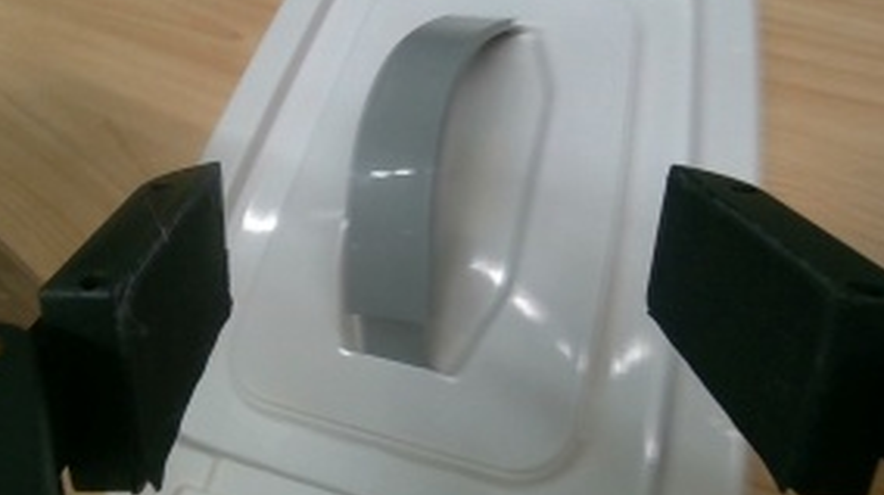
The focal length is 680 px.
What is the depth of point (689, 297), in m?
0.096
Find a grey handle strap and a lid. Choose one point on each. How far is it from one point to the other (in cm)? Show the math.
Grey handle strap: at (415, 182), depth ≈ 17.0 cm
Lid: at (524, 216), depth ≈ 20.5 cm
Offset across the image ≈ 3.7 cm
Depth offset = 20.5 - 17.0 = 3.5 cm
Total distance = sqrt(offset across the image^2 + depth offset^2) = sqrt(3.7^2 + 3.5^2) = 5.1 cm
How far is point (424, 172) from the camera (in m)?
0.169
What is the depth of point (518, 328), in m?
0.190
